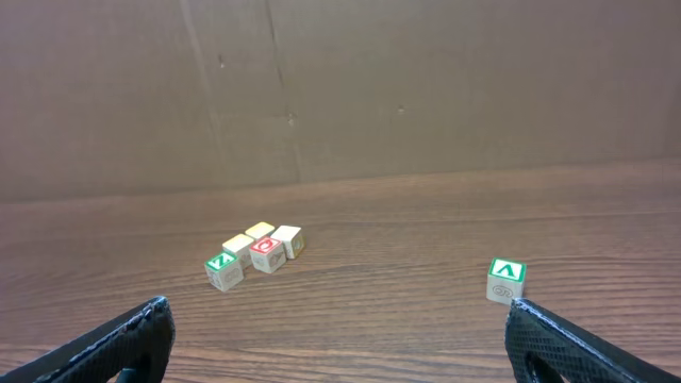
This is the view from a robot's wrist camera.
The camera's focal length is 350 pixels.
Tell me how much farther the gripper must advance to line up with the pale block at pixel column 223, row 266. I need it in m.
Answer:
approximately 0.25 meters
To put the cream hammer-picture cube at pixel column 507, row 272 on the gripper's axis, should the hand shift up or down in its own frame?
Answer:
down
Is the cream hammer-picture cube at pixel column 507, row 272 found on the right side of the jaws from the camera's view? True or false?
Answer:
true
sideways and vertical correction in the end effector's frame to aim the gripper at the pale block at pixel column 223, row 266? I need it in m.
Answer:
left by 0.13 meters, down by 0.17 meters
